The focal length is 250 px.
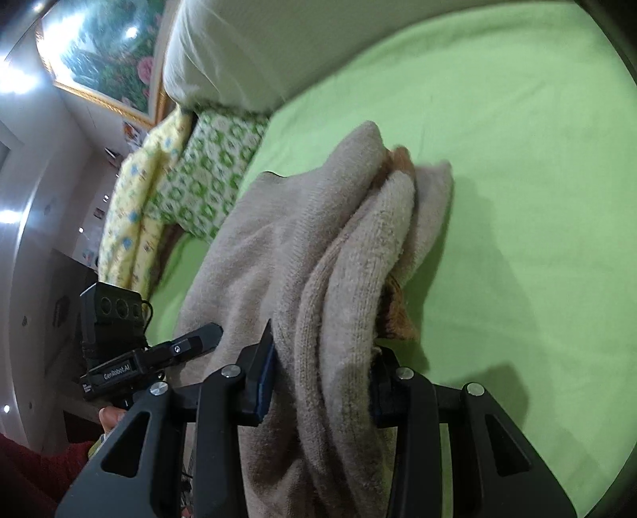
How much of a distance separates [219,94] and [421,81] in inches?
16.39

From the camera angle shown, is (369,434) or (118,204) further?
(118,204)

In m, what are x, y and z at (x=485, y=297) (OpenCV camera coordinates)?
(0.100, 0.018, 0.118)

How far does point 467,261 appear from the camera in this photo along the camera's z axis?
0.433 ft

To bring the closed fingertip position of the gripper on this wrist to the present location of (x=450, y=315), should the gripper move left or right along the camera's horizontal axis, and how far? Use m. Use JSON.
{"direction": "right", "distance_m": 0.083}

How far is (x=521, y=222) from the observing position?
10.5cm

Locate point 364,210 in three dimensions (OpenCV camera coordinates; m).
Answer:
(0.022, -0.025, 0.107)

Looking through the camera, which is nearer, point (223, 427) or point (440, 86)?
point (223, 427)

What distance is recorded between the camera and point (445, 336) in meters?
0.133

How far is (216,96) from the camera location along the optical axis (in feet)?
1.311

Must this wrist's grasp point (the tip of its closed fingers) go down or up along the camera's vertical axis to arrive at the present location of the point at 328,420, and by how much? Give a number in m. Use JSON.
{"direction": "down", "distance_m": 0.023}

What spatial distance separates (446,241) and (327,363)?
4.57 inches

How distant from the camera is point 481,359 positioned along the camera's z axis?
0.359ft

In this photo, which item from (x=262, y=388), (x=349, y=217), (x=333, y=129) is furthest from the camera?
(x=333, y=129)

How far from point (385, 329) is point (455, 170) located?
0.126 meters

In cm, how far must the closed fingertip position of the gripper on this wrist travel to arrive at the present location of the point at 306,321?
4.0

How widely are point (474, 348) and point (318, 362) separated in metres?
0.096

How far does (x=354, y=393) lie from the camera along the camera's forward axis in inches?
3.02

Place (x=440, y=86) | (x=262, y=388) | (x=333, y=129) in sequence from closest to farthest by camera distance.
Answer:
(x=262, y=388)
(x=440, y=86)
(x=333, y=129)

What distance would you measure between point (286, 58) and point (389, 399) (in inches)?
17.24

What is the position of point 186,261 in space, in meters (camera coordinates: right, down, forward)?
(-0.345, -0.012, 0.592)

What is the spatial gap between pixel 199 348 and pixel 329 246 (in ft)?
0.450

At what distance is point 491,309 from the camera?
11.3cm

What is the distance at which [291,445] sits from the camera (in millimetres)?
93

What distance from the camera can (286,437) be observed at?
91 mm

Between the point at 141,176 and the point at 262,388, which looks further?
the point at 141,176

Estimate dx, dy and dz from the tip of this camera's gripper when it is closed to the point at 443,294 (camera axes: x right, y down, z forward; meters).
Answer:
(0.081, -0.019, 0.012)
